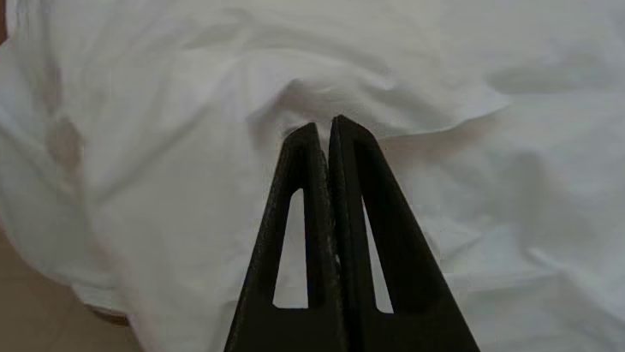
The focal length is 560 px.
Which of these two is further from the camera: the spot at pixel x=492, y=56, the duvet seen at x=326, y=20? spot at pixel x=492, y=56
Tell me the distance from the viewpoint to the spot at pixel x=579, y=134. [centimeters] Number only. 43.0
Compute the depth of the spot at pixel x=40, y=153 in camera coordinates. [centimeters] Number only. 52.8
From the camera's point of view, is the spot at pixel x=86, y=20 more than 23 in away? no
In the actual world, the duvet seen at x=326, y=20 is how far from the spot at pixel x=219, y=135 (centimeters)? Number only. 11.3
